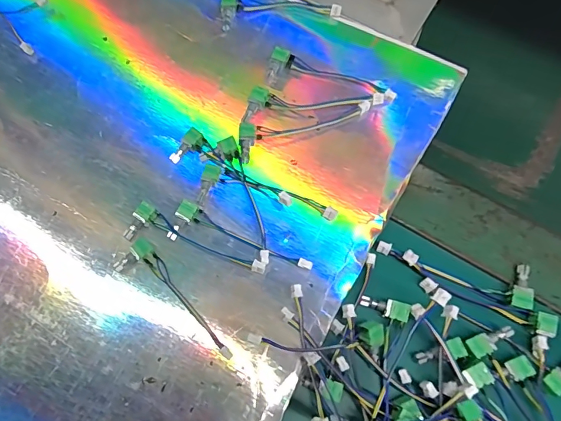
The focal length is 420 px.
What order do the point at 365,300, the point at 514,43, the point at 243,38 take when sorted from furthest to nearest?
the point at 514,43 > the point at 243,38 > the point at 365,300

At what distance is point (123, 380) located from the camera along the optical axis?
0.233m

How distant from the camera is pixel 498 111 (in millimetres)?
349

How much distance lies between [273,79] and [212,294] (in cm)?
16.2

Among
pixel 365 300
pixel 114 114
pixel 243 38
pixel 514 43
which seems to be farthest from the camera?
pixel 514 43

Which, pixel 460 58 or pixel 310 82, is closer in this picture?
pixel 310 82

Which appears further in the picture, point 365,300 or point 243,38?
point 243,38

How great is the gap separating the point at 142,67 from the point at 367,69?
0.556 ft

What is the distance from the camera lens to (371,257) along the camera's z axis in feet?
0.915

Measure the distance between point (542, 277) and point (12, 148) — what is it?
0.369m

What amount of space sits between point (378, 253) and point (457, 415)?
0.324 ft

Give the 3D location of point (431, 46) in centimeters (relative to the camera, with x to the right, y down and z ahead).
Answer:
(11.5, -12.9, 36.3)

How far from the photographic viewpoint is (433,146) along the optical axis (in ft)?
1.088

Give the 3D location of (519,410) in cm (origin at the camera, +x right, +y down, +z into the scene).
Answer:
(13.0, 11.2, 25.2)

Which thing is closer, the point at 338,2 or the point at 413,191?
the point at 413,191

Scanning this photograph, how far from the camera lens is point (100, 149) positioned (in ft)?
0.941

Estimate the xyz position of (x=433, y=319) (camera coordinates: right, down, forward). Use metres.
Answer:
(0.089, 0.066, 0.267)

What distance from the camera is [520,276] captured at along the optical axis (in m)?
0.285

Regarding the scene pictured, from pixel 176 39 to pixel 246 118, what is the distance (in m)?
0.095

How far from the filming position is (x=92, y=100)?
0.299 meters

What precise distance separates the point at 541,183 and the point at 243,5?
0.256m

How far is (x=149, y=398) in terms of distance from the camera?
0.758ft

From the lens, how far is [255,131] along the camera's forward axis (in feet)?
0.974
